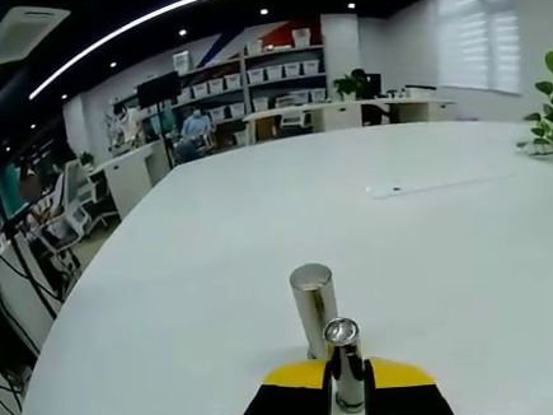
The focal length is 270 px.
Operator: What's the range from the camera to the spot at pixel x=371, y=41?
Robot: Approximately 171.3 inches
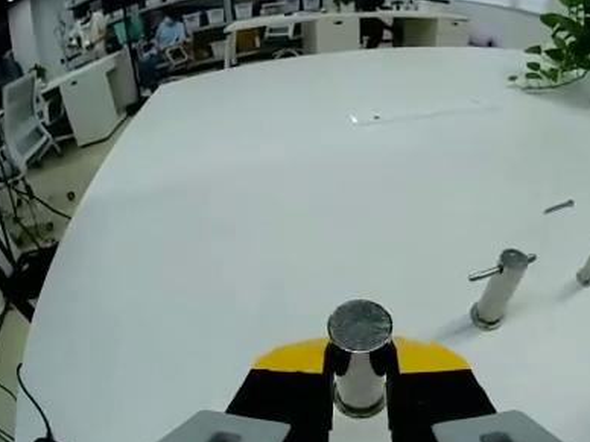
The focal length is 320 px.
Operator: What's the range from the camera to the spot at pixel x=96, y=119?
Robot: Approximately 107.4 inches
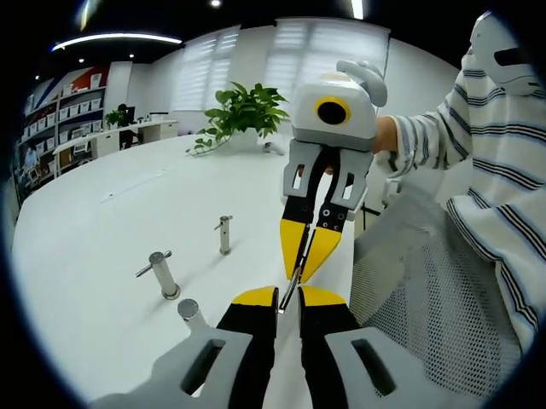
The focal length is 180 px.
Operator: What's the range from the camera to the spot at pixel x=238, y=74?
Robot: Approximately 89.3 inches
